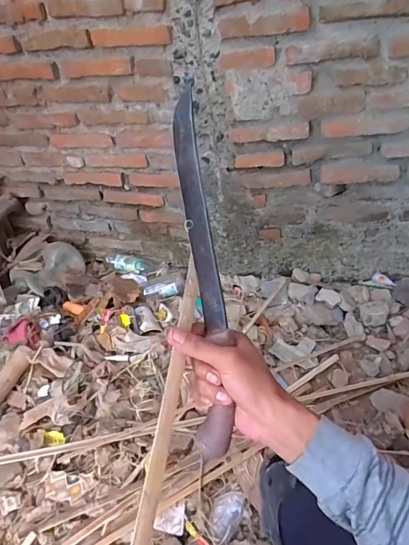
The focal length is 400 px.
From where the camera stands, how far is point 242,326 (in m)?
1.267

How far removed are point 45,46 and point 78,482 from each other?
1.158 meters

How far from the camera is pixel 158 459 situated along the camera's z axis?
0.347m

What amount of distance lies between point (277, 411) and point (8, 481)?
91.9 cm

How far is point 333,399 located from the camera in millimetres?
1106

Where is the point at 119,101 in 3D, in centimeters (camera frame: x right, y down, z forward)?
(-24.6, -49.6, 115.2)

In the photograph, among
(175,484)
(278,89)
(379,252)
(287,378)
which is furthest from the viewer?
(379,252)

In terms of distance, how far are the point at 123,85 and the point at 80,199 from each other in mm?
473

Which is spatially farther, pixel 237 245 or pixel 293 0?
pixel 237 245

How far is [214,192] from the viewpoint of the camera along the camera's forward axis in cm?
126.8

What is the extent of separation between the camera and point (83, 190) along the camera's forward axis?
140.3cm

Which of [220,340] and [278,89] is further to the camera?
[278,89]

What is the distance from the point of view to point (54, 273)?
1444 mm

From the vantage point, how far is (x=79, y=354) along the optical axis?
3.996ft

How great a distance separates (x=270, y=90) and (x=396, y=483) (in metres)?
0.961

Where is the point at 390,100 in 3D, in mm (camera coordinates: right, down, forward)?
(490, -453, 1044)

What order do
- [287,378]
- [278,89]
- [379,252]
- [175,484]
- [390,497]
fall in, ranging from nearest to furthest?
[390,497], [175,484], [278,89], [287,378], [379,252]

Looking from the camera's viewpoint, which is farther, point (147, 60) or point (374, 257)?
point (374, 257)

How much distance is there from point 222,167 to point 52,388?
0.829 m

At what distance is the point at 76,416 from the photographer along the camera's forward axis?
1.099 meters

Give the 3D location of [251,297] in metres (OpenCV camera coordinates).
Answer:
(0.162, 0.088, 1.377)

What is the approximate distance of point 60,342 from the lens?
1.238 metres

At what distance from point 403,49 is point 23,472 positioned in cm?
141.9
